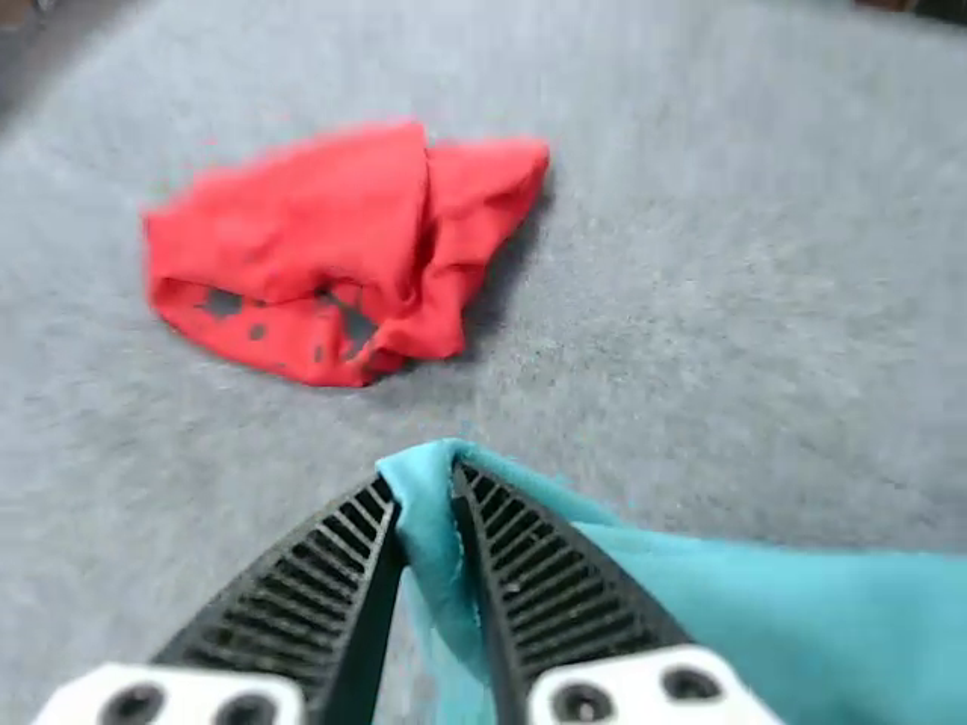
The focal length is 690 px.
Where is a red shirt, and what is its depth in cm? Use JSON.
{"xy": [342, 249], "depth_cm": 32.7}
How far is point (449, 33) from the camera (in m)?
0.444
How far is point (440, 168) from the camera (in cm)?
35.4
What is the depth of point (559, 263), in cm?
36.9
